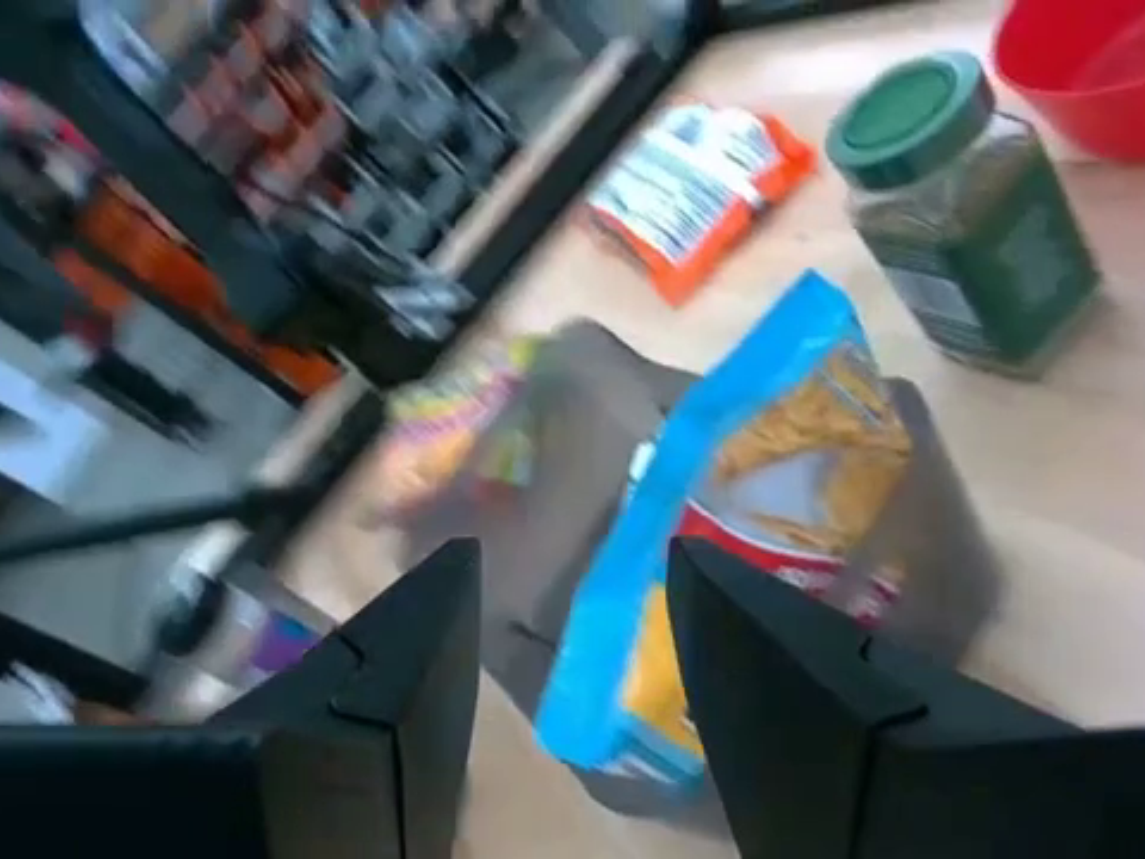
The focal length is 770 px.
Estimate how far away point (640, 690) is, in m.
0.166
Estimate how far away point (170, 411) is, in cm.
375.1
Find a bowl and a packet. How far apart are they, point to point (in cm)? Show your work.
Bowl: pixel (1105, 44), depth: about 31.7 cm
Packet: pixel (719, 163), depth: about 44.9 cm
Difference in the image plane: about 12.3 cm
Depth difference = 44.9 - 31.7 = 13.2 cm
Total distance = sqrt(difference in the image plane^2 + depth difference^2) = sqrt(12.3^2 + 13.2^2) = 18.0 cm
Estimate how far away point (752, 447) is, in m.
0.189
